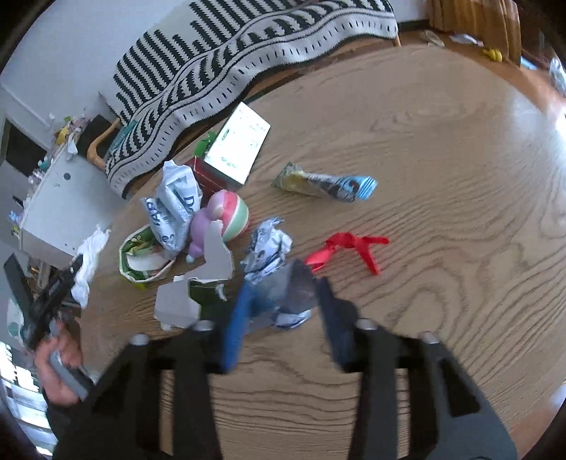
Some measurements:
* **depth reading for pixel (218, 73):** 633mm.
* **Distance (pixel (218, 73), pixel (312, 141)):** 698mm.
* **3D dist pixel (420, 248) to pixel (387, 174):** 73mm.
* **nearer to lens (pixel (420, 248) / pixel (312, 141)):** Pixel (420, 248).
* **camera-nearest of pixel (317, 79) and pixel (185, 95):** Pixel (317, 79).
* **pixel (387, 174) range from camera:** 173mm.
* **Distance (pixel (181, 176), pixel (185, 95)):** 748mm.
